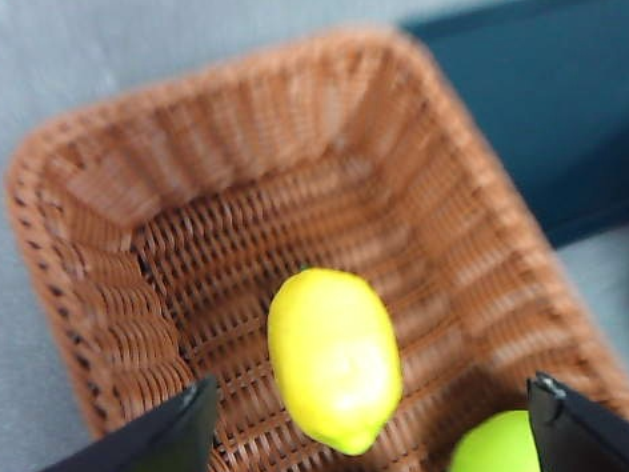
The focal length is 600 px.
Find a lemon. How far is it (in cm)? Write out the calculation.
Position in the image: (335, 359)
Edges: (316, 266), (354, 455)
Apparent span = sqrt((354 - 316)**2 + (455 - 266)**2) = 193 px
True span ~ 8.0 cm
Distance = focal length * true span / apparent span = 600 * 8.0 / 193 = 24.9 cm
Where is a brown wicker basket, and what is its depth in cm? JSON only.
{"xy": [247, 152], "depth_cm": 30.8}
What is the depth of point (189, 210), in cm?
30.8
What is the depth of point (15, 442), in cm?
27.3
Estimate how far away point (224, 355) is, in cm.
28.7
